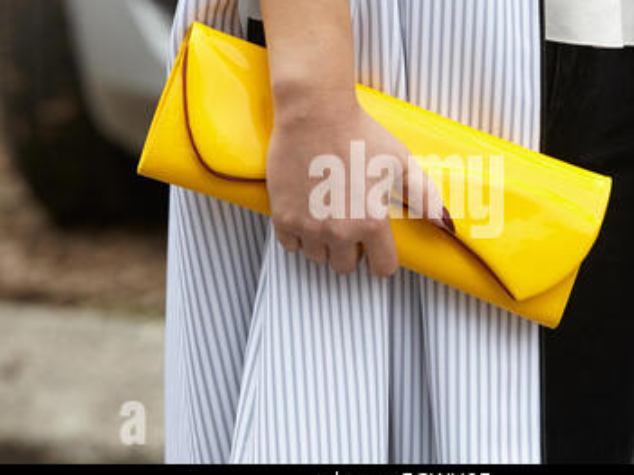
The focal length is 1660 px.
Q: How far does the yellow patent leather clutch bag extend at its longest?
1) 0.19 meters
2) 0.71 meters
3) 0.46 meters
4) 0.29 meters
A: 4
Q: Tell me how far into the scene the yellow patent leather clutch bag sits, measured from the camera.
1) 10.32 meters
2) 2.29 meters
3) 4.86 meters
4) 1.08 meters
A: 4
